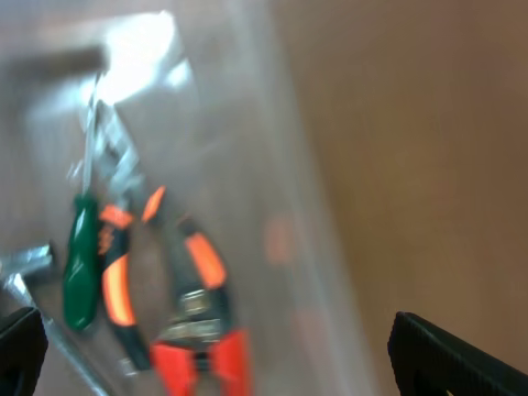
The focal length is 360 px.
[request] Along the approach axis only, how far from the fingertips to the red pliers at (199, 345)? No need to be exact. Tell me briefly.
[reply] Approximately 6 centimeters.
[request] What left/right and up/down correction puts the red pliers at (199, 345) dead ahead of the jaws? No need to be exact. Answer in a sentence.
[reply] The offset is 1 centimeter to the left and 7 centimeters down.
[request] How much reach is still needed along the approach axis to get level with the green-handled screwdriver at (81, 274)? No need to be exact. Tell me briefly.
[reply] 7 centimeters in the pointing direction.
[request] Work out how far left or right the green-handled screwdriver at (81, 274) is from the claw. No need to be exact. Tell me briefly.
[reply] For the green-handled screwdriver at (81, 274): 7 centimeters to the left.
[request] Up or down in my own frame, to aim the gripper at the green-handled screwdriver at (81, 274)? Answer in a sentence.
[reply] For pointing at the green-handled screwdriver at (81, 274), the required vertical shift in the tool frame is down.
